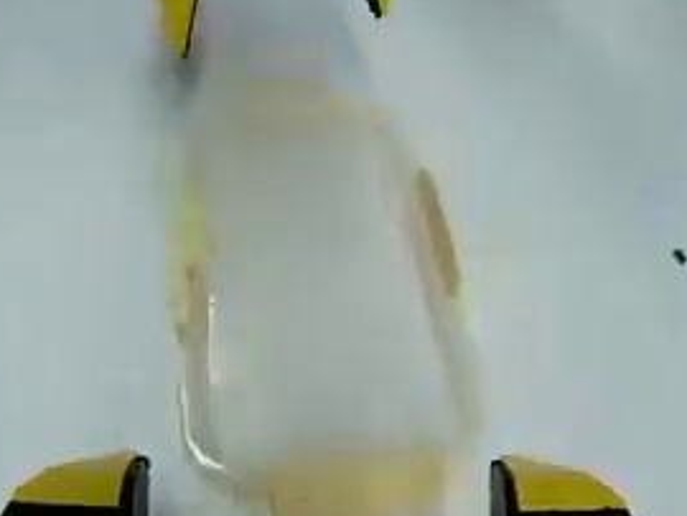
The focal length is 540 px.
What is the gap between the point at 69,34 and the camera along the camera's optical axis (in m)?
0.273

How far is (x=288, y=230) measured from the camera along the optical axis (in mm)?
229

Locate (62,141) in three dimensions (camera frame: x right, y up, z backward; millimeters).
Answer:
(-135, 55, -229)

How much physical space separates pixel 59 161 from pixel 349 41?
0.187 meters

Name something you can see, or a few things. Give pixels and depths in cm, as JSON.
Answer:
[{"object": "container", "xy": [314, 296], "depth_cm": 21.4}, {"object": "side latch", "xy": [436, 235], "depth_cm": 24.4}, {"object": "end latch", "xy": [354, 491], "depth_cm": 17.6}]

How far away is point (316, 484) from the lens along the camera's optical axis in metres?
0.175

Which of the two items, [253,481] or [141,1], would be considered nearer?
[253,481]

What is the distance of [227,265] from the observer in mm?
214

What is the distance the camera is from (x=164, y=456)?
16.9cm

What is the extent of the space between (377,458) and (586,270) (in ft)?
0.478

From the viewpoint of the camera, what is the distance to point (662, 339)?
24.1cm

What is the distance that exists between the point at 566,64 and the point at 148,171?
1.003ft

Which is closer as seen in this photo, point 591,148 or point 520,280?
point 520,280

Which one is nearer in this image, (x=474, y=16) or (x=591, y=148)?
(x=591, y=148)

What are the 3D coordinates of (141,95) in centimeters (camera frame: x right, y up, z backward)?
(-10.4, 8.4, -25.5)

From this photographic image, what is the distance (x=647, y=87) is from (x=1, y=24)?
0.482 meters

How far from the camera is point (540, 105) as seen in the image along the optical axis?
321 mm

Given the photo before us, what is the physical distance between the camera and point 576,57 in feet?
1.218
